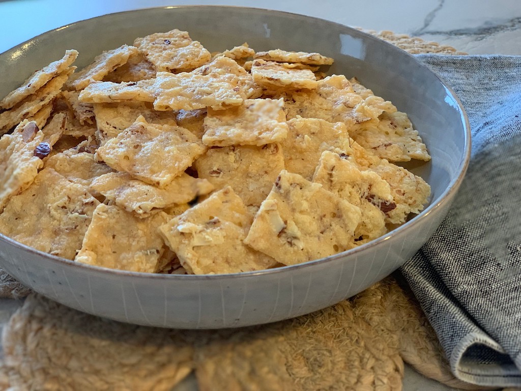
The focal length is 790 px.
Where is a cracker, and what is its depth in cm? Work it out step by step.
Position in the image: (148, 192)
Endpoints: (91, 188), (211, 190)
Span in pixels = √((211 - 91)² + (190 - 188)²) = 120 px
Actual span ≈ 5.8 cm
Distance from the camera = focal length × actual span / span in pixels = 790 × 5.8 / 120 = 38.2 cm
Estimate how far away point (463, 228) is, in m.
0.41
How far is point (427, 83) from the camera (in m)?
0.46
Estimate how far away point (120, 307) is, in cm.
34.6
